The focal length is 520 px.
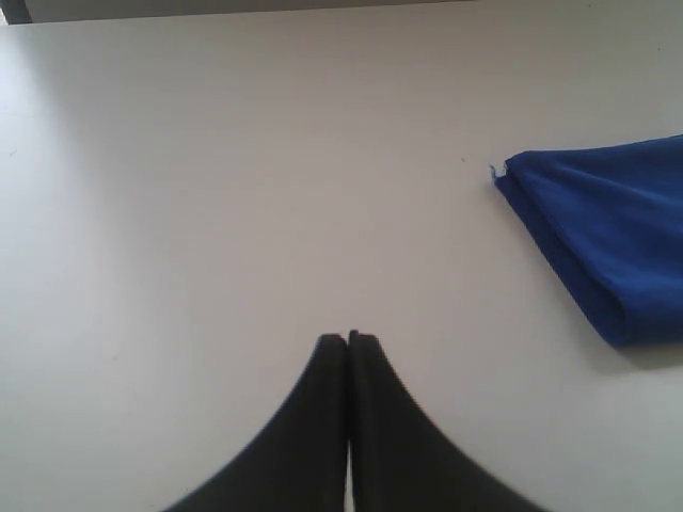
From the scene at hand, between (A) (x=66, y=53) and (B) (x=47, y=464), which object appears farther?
(A) (x=66, y=53)

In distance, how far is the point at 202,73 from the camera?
53.2 centimetres

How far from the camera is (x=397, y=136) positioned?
434 millimetres

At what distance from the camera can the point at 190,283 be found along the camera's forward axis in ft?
1.009

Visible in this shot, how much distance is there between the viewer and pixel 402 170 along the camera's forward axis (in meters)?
0.396

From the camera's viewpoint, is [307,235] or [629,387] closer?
[629,387]

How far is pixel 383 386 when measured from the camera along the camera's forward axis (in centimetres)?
9.1

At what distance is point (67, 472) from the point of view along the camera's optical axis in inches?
8.81

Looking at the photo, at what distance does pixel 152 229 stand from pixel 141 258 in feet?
0.089

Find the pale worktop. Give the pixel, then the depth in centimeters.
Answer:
(215, 213), 35.8 centimeters

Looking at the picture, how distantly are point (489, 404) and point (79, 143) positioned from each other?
1.202 ft

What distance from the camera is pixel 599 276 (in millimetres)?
286

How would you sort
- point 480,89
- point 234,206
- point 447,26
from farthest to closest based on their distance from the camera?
point 447,26 > point 480,89 > point 234,206

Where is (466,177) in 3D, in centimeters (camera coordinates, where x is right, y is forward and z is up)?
(9.4, 38.8, 4.0)

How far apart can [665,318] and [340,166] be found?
0.757ft

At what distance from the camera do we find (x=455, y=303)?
295mm

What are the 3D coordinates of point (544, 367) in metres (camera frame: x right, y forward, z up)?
(0.102, 0.264, -0.068)

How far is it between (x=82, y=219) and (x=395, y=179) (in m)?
0.217
